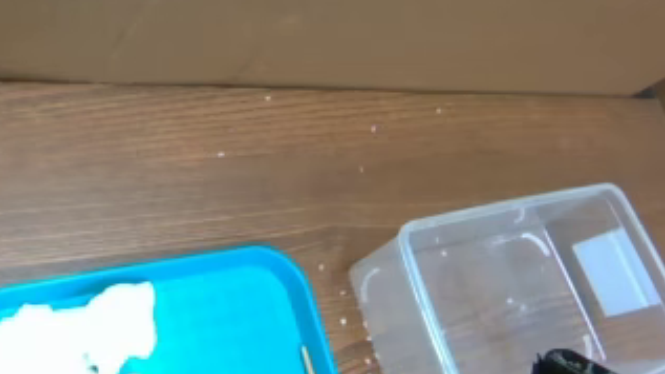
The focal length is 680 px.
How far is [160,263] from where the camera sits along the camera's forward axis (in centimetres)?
54.8

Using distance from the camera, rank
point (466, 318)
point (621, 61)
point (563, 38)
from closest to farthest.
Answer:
point (466, 318)
point (563, 38)
point (621, 61)

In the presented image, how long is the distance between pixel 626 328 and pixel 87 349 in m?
0.57

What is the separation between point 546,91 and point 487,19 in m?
0.29

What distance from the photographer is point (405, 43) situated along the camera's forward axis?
0.69m

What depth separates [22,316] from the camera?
1.554 ft

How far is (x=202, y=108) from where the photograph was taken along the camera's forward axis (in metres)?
0.65

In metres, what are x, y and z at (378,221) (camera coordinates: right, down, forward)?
(0.043, 0.034, 0.717)

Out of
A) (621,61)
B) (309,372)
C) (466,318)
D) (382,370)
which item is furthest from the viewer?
(621,61)

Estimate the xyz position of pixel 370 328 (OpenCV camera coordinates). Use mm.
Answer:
(31, 129, 653)

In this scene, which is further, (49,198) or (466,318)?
(466,318)

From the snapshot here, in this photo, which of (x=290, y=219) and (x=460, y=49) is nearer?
(x=290, y=219)

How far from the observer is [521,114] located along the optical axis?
919mm

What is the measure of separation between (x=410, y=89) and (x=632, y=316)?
1.076 ft

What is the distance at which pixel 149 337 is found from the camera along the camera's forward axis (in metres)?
0.52

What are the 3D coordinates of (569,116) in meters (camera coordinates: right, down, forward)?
(0.309, -0.096, 0.972)

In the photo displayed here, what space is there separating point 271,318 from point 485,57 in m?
0.38

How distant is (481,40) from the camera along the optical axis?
0.74m

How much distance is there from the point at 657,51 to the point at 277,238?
57.5 centimetres

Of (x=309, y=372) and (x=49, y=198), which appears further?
(x=309, y=372)

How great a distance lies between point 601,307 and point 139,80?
54.8 cm

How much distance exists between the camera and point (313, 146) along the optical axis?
710 millimetres

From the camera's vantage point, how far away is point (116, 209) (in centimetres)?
56.3
